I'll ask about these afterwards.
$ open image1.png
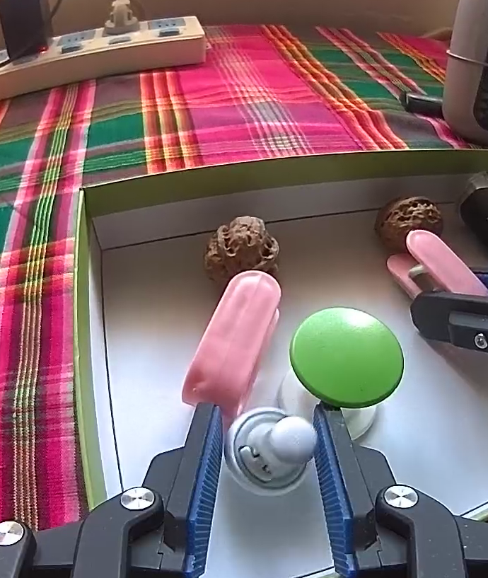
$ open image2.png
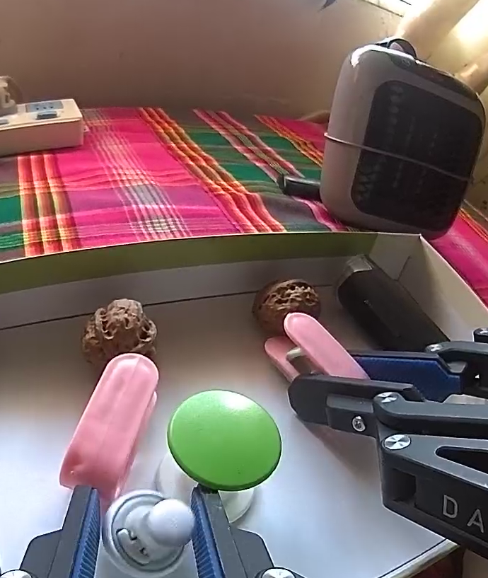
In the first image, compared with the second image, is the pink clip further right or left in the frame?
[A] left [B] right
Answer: [B] right
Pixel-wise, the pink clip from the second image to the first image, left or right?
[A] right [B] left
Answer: [A] right
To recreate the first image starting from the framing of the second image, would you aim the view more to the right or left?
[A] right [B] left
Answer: [B] left
